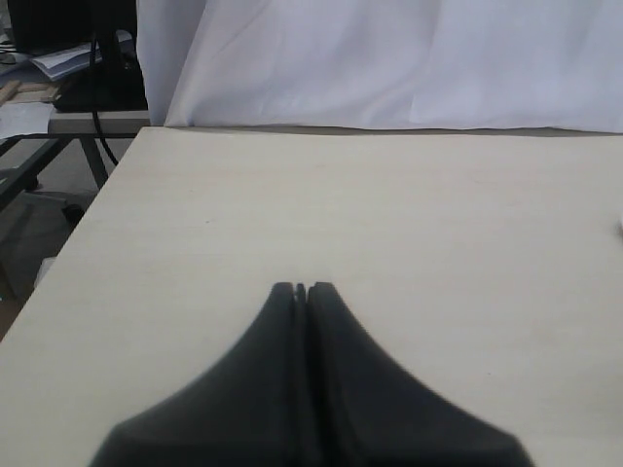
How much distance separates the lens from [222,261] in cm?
43.6

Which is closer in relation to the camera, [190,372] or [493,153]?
[190,372]

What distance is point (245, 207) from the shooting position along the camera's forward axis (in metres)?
0.507

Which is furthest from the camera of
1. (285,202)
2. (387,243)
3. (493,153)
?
(493,153)

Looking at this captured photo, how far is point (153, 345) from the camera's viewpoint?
35.2 cm

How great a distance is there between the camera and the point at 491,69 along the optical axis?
60.7 cm

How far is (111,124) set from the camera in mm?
776

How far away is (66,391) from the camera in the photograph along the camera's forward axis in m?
0.321

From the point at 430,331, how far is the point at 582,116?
1.416 feet

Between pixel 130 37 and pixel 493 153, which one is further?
pixel 130 37

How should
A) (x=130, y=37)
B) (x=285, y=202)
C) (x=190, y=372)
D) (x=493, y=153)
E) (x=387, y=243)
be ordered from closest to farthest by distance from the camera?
(x=190, y=372), (x=387, y=243), (x=285, y=202), (x=493, y=153), (x=130, y=37)

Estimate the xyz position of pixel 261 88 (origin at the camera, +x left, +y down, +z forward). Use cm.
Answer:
(6.4, -16.5, 63.7)

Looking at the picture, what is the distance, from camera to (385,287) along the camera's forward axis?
0.396m

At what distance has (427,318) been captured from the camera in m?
0.364

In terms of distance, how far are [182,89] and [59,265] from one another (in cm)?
30.4

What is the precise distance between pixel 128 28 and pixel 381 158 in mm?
479

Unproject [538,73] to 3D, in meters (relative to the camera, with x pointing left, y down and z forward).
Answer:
(-0.286, -0.173, 0.605)

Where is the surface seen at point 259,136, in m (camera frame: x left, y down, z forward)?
(0.069, -0.103, 0.655)

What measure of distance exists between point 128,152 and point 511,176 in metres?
0.471

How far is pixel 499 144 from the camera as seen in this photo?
0.616 m

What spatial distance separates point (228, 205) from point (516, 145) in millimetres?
371

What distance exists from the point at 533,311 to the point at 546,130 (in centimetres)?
36.5
